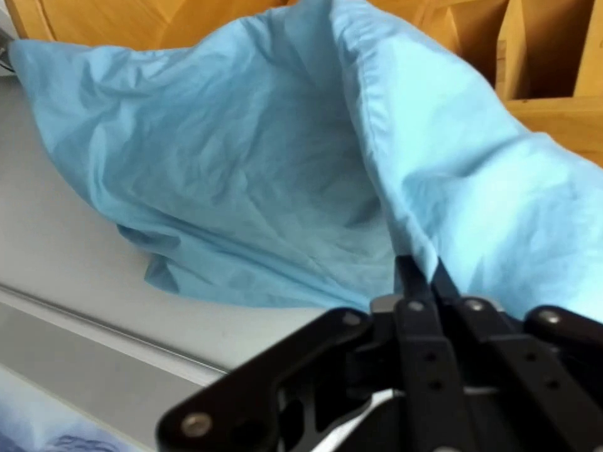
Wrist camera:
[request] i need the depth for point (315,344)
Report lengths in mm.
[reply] 109 mm
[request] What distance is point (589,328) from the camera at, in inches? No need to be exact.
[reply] 4 in
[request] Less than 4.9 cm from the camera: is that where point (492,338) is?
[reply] no
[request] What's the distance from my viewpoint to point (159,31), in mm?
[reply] 581 mm
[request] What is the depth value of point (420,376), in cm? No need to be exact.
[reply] 9 cm
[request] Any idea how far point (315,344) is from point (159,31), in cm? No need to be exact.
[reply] 57 cm
